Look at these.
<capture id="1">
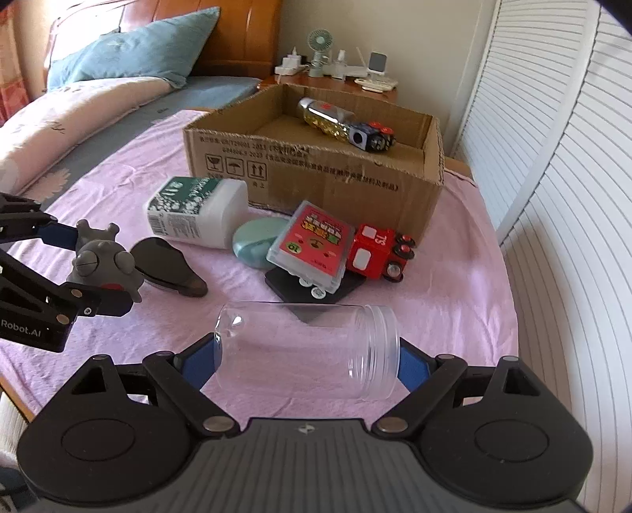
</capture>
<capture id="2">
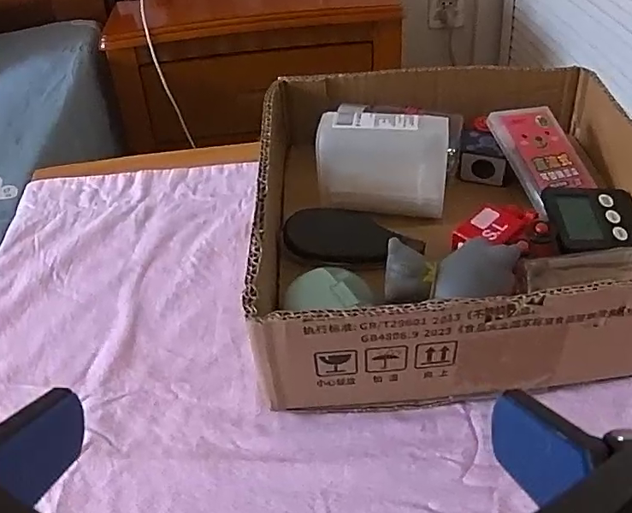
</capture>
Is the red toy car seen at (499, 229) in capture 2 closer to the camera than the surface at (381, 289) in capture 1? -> no
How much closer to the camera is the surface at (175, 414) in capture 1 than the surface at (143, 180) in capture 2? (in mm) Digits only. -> 430
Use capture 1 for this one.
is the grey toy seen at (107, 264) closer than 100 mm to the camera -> no
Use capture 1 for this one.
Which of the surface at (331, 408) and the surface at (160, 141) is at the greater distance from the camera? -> surface at (160, 141)
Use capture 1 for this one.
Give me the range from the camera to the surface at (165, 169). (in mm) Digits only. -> 333
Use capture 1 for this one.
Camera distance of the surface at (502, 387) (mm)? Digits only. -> 63
